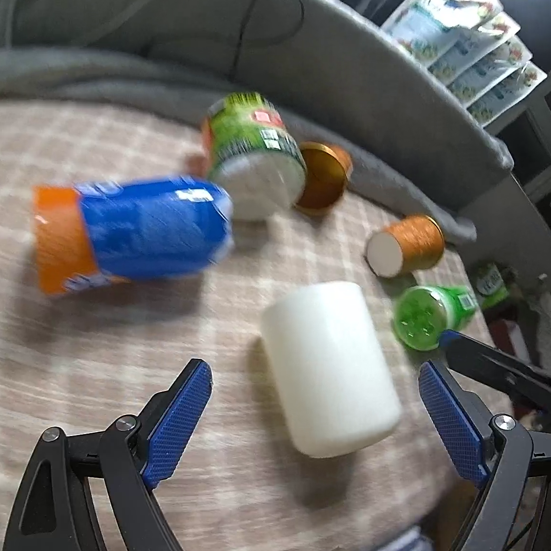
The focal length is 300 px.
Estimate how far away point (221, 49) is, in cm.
22.9
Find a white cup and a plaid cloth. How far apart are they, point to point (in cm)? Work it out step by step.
White cup: at (338, 396), depth ≈ 13.9 cm
Plaid cloth: at (237, 481), depth ≈ 13.9 cm
Difference across the image ≈ 8.2 cm
Depth difference = 13.9 - 13.9 = 0.0 cm
Straight-line distance = √(difference across the image² + depth difference²) = √(8.2² + 0.0²) = 8.2 cm
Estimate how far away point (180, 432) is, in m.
0.080
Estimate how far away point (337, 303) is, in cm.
16.0
